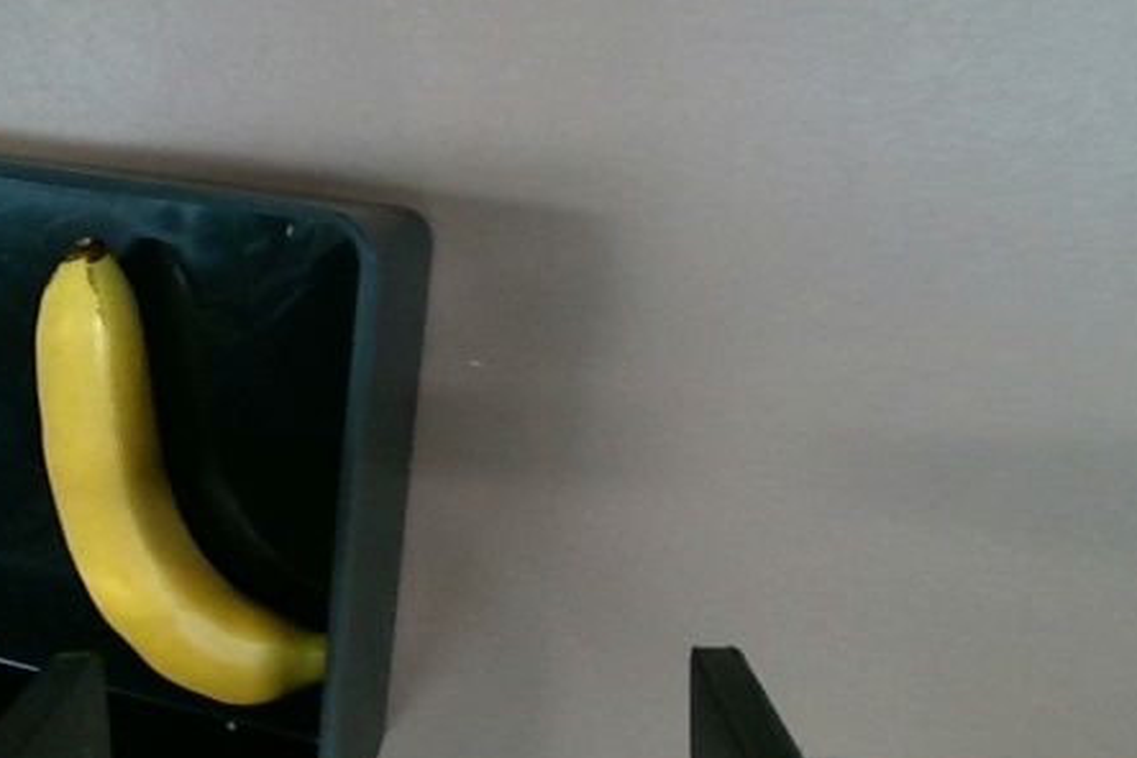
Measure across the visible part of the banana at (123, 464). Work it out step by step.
Actual size ≈ 16.2 cm
Opposite edges: (39, 311), (255, 704)
Size in pixels = √((255 − 39)² + (704 − 311)²) = 448 px
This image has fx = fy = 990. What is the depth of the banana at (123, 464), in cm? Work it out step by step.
Distance from the camera = focal length × actual size ÷ size in pixels = 990 × 16.2 ÷ 448 = 35.8 cm
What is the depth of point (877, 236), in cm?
31.8
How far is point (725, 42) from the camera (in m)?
0.317
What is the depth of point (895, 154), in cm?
31.2
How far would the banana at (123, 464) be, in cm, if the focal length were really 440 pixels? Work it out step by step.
Distance from the camera = focal length × actual size ÷ size in pixels = 440 × 16.2 ÷ 448 = 15.9 cm
